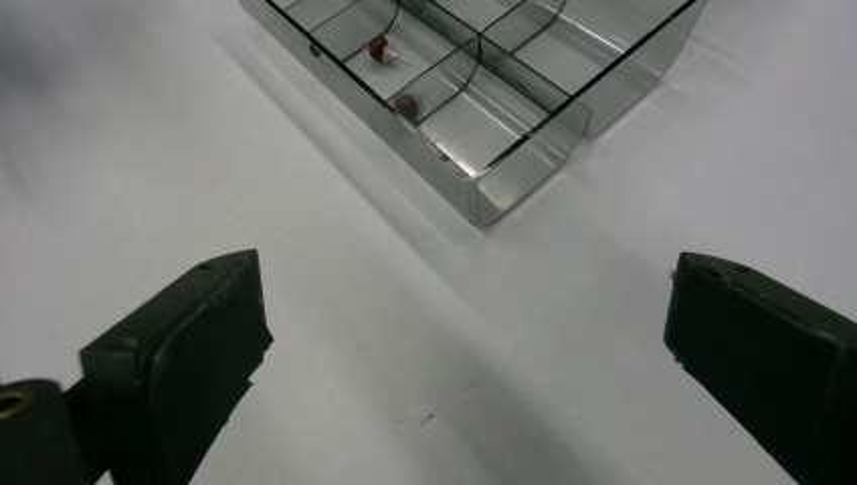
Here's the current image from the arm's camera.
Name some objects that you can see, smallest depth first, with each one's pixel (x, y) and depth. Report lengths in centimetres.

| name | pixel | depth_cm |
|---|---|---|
| small reddish-brown object | [407, 106] | 19.7 |
| clear plastic compartment tray | [484, 100] | 20.3 |
| small reddish-brown object | [378, 45] | 21.3 |

